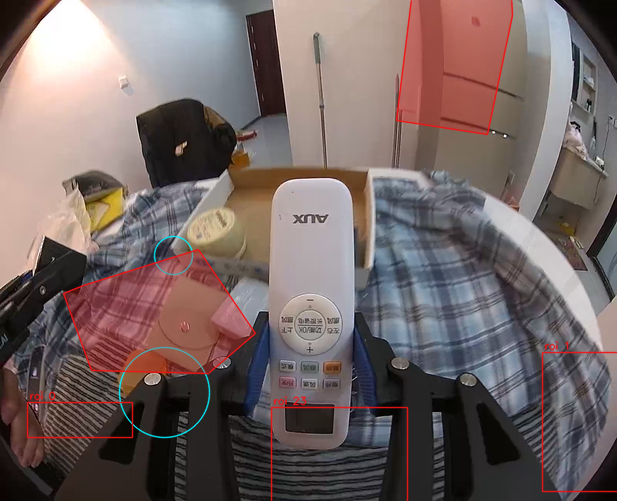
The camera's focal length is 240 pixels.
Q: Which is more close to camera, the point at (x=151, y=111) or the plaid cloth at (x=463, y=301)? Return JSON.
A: {"answer": "plaid cloth at (x=463, y=301)"}
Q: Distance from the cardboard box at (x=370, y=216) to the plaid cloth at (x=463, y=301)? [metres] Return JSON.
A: {"answer_m": 0.150}
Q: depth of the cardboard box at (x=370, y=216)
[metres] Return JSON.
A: {"answer_m": 0.274}
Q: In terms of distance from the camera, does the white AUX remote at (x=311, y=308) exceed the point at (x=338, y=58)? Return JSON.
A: {"answer": false}
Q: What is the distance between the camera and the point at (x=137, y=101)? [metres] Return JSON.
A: {"answer_m": 1.302}
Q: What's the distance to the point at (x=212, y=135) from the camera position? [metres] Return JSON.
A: {"answer_m": 1.254}
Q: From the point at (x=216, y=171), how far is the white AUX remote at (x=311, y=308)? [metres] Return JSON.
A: {"answer_m": 1.566}
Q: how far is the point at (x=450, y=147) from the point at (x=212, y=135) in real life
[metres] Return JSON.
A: {"answer_m": 1.394}
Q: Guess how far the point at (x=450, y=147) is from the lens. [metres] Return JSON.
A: {"answer_m": 1.003}
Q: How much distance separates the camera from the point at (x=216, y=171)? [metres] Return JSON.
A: {"answer_m": 1.423}
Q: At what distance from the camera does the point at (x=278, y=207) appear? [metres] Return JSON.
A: {"answer_m": 0.114}
